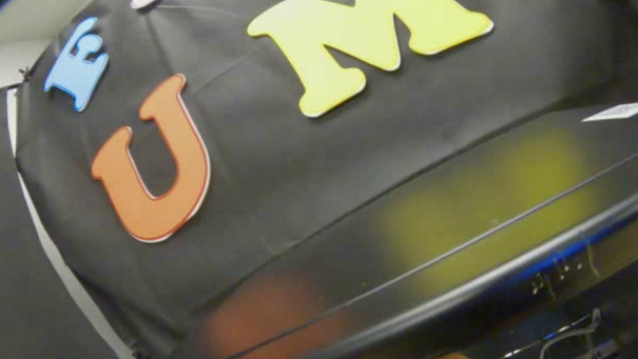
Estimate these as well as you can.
> Find the depth of pixel column 600, row 339. (Unit: cm)
12.8
> How far back from the lens is pixel column 518, row 61 in cm?
43.0
> So how far away from us is pixel column 176, row 323 in this picture in cm?
58.9
> What is the distance between the camera and pixel column 361, row 135 in cm?
50.0
